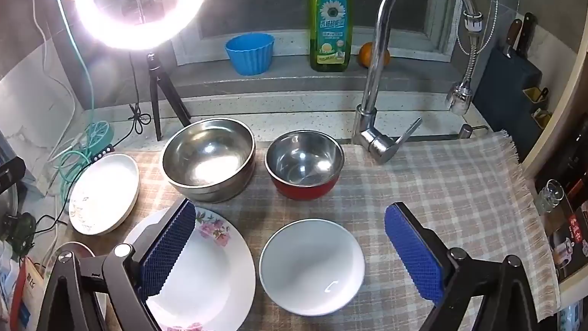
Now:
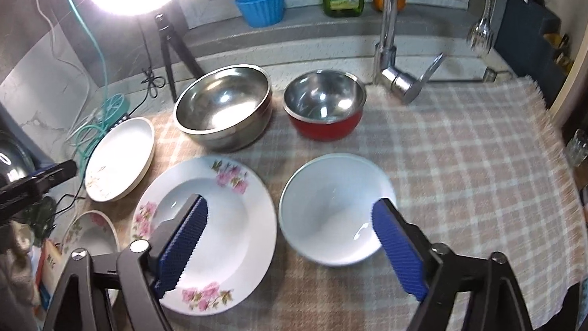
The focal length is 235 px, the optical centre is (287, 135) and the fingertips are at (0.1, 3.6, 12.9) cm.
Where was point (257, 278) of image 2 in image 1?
[237, 322]
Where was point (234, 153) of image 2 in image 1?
[216, 204]
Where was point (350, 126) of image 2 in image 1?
[327, 188]
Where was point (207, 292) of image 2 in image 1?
out of view
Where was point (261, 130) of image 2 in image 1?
[243, 185]
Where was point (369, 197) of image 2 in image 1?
[340, 257]
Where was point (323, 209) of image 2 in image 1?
[299, 265]
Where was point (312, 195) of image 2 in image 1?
[289, 252]
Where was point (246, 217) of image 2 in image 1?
[227, 267]
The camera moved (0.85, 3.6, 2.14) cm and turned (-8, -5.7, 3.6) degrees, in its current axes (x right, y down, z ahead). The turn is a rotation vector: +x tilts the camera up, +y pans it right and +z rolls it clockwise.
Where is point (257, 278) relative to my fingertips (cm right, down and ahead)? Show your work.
In image 1: (237, 322)
Lens distortion: too large to triangulate
Depth by eye ≈ 20.2 cm
Right of the camera ≈ -3.0 cm
Down from the camera ≈ 14.2 cm
Offset = (right, down, depth) - fingertips = (-3.0, 14.2, 20.2) - (0.1, 3.6, 12.9) = (-3.1, 10.6, 7.3) cm
Would the fingertips close on that exact spot? no
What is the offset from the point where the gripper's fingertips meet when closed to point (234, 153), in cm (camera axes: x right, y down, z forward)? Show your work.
In image 1: (216, 204)
Lens distortion: too large to triangulate
Depth by eye ≈ 33.4 cm
Right of the camera ≈ -7.7 cm
Down from the camera ≈ 2.6 cm
Offset = (right, down, depth) - fingertips = (-7.7, 2.6, 33.4) - (0.1, 3.6, 12.9) = (-7.8, -1.0, 20.5) cm
Would the fingertips close on that exact spot? no
